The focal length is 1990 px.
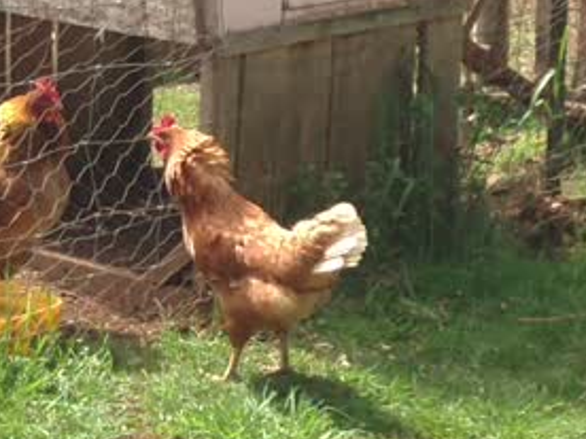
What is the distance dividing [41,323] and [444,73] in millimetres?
2247

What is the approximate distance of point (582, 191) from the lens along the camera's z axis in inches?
315

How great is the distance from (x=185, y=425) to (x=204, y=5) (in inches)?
60.3

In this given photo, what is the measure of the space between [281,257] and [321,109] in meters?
1.30

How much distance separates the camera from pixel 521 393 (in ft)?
20.2

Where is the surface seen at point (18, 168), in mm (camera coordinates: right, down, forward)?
(-907, -169, 6519)

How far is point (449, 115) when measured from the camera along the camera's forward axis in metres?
7.61

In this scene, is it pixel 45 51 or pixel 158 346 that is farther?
pixel 45 51

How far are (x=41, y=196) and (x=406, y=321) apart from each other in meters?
1.31

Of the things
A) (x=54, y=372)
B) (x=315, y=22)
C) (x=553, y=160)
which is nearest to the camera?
(x=54, y=372)

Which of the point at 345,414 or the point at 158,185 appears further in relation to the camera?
the point at 158,185

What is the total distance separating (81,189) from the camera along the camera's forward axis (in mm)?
7959

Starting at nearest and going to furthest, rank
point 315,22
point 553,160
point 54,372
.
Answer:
point 54,372
point 315,22
point 553,160

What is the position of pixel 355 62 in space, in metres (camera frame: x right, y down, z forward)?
(0.23, -0.57, 7.27)

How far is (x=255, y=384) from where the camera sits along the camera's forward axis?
607 centimetres

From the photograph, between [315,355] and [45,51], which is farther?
[45,51]

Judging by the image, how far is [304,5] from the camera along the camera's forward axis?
270 inches

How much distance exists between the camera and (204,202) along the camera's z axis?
20.2ft

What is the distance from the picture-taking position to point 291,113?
23.1ft

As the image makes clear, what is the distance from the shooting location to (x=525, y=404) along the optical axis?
6.07 meters

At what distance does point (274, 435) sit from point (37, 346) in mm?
831

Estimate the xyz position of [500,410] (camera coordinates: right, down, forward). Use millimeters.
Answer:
(619, 573, 5998)

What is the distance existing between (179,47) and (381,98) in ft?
2.58
